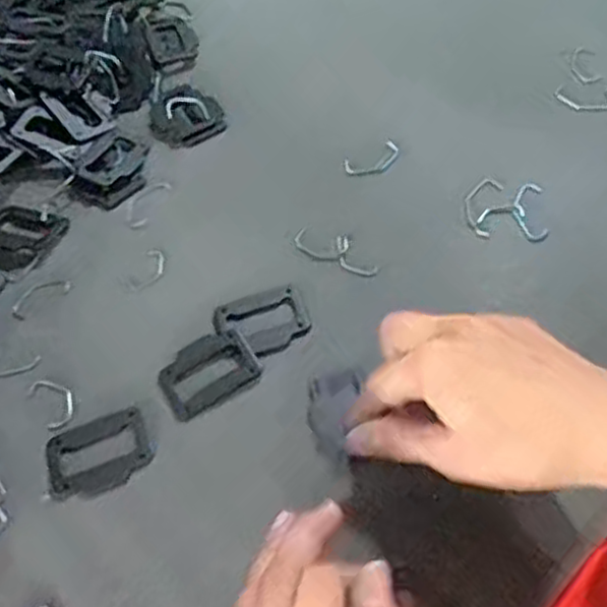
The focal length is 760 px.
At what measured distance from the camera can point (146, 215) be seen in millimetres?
498

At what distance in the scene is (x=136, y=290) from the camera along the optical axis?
1.519 ft

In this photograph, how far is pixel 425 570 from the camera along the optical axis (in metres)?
0.35

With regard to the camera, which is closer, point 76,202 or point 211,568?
point 211,568

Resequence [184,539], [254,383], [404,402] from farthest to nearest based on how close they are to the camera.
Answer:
[254,383] → [184,539] → [404,402]

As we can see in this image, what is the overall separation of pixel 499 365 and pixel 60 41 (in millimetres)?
435

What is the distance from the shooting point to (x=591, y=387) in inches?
11.93

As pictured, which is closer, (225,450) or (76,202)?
(225,450)

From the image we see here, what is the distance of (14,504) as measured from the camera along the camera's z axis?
0.40m

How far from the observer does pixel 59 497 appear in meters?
0.40

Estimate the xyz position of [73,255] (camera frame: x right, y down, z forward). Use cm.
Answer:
(-14.5, -3.1, 48.2)

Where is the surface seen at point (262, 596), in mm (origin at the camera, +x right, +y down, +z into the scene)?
(-15, 108, 294)

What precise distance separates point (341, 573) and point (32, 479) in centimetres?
18.9

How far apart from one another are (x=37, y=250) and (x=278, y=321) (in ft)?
0.56

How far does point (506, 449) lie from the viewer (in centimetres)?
30.8

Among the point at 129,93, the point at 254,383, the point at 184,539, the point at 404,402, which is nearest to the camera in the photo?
the point at 404,402

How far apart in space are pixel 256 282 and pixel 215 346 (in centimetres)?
4.8

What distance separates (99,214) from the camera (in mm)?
499

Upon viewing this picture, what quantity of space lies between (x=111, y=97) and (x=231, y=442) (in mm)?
288

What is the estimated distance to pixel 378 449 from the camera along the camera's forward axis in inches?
13.57

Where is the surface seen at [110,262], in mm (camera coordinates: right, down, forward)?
(-120, -26, 477)

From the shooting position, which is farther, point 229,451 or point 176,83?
point 176,83

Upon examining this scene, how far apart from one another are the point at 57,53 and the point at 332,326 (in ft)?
1.02
